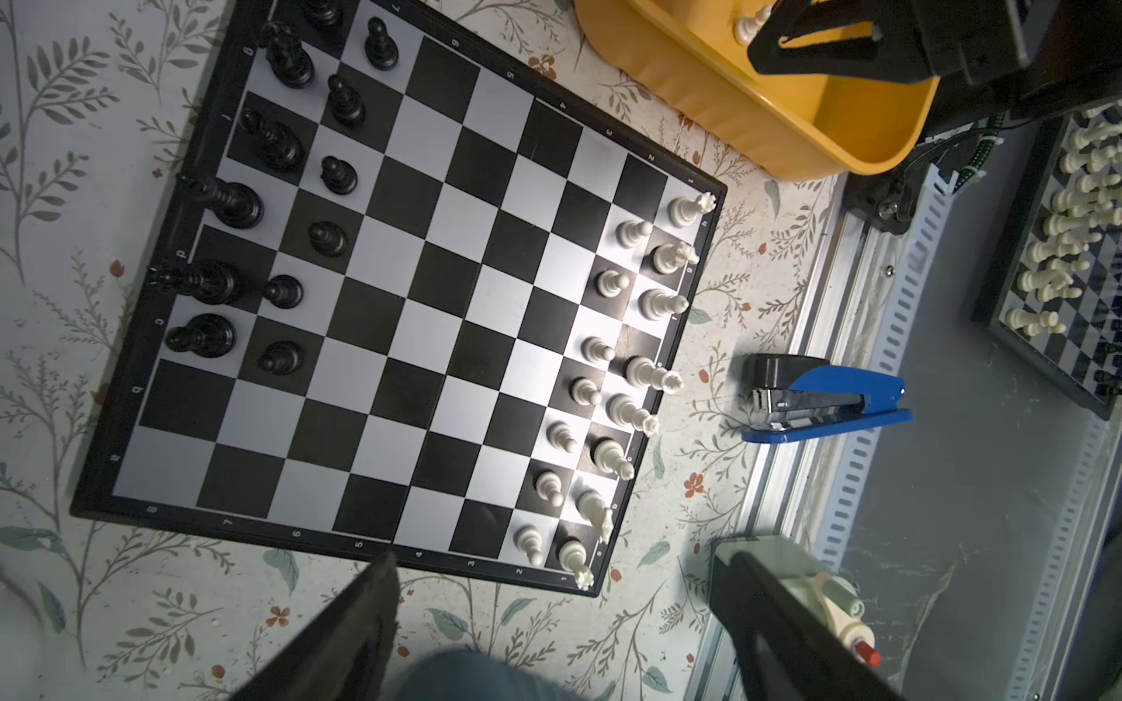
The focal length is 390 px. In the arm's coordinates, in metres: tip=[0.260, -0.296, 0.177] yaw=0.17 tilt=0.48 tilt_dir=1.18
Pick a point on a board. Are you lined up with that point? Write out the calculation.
Board: pixel (391, 448)
Going straight down, the gripper lands at: (490, 424)
Offset right in the picture ≈ -0.056 m
Offset up in the picture ≈ -0.009 m
Picture right, in the arm's axes = (cos(yaw), sin(yaw)) = (cos(0.17), sin(0.17)) = (0.986, 0.169)
Picture up, in the arm's axes = (-sin(yaw), cos(yaw)) = (-0.169, 0.986)
Move = offset right · picture right + offset up · picture up = -0.056 · (0.986, 0.169) + (-0.009) · (-0.169, 0.986) = (-0.054, -0.018) m
Target = tip + move = (0.260, -0.296) + (-0.054, -0.018) = (0.206, -0.314) m
Distance to move = √((-0.054)² + (-0.018)²) = 0.057 m
Lined up (within 0.02 m)? 0.057 ≥ 0.02, so no
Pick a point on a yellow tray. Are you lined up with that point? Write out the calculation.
Yellow tray: pixel (835, 122)
Going straight down, the gripper lands at: (490, 424)
Offset right in the picture ≈ 0.262 m
Offset up in the picture ≈ 0.200 m
Picture right, in the arm's axes = (cos(yaw), sin(yaw)) = (cos(0.17), sin(0.17)) = (0.986, 0.169)
Picture up, in the arm's axes = (-sin(yaw), cos(yaw)) = (-0.169, 0.986)
Move = offset right · picture right + offset up · picture up = 0.262 · (0.986, 0.169) + 0.200 · (-0.169, 0.986) = (0.225, 0.241) m
Target = tip + move = (0.260, -0.296) + (0.225, 0.241) = (0.485, -0.055) m
Distance to move = √(0.225² + 0.241²) = 0.330 m
Lined up (within 0.02 m)? 0.330 ≥ 0.02, so no
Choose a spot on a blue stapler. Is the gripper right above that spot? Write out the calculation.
Blue stapler: pixel (812, 398)
Going straight down, the gripper lands at: (490, 424)
Offset right in the picture ≈ 0.243 m
Offset up in the picture ≈ 0.004 m
Picture right, in the arm's axes = (cos(yaw), sin(yaw)) = (cos(0.17), sin(0.17)) = (0.986, 0.169)
Picture up, in the arm's axes = (-sin(yaw), cos(yaw)) = (-0.169, 0.986)
Move = offset right · picture right + offset up · picture up = 0.243 · (0.986, 0.169) + 0.004 · (-0.169, 0.986) = (0.239, 0.045) m
Target = tip + move = (0.260, -0.296) + (0.239, 0.045) = (0.499, -0.251) m
Distance to move = √(0.239² + 0.045²) = 0.243 m
Lined up (within 0.02 m)? 0.243 ≥ 0.02, so no
